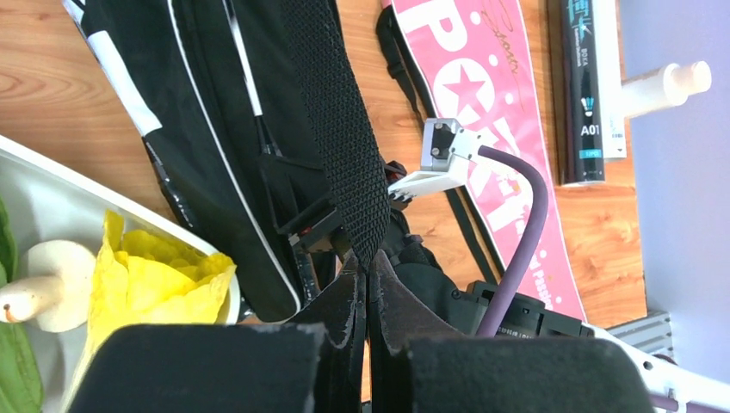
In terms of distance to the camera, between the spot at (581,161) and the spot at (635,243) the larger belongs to the spot at (635,243).
